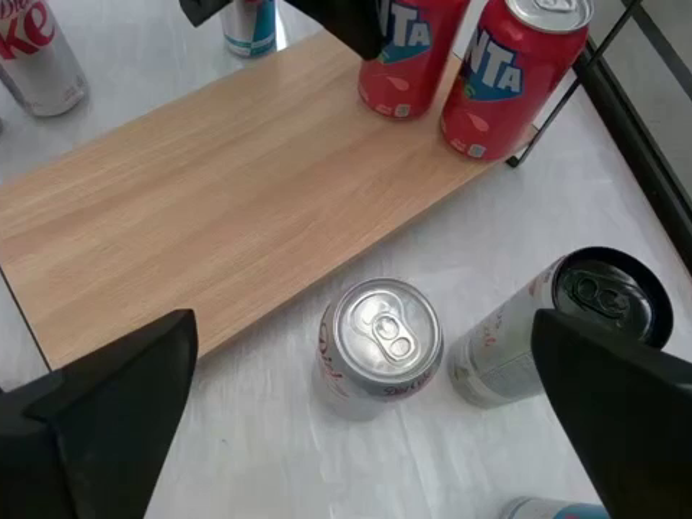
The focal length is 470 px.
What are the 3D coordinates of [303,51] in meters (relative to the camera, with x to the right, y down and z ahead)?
(-0.037, -0.181, 0.406)

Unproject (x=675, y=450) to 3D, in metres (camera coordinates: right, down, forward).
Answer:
(0.050, 0.029, 0.072)

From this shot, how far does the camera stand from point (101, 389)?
0.07 m

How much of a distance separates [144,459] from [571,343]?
85 mm

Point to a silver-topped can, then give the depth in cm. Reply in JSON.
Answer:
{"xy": [379, 343], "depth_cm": 23.0}

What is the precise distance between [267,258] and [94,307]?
0.383 feet

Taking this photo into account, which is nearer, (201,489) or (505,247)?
(201,489)

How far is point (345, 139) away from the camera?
36.9 centimetres

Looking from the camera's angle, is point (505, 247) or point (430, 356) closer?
point (430, 356)

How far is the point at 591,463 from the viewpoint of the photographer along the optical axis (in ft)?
0.30

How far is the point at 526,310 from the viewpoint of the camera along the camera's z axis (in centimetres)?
23.7

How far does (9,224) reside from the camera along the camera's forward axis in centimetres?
31.5

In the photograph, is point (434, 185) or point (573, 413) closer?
point (573, 413)

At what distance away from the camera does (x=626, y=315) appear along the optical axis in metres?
0.21

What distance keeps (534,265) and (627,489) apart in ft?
1.09

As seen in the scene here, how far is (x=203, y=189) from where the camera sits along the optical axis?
0.34m

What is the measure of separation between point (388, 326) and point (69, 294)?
0.21m

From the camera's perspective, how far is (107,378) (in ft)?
0.23
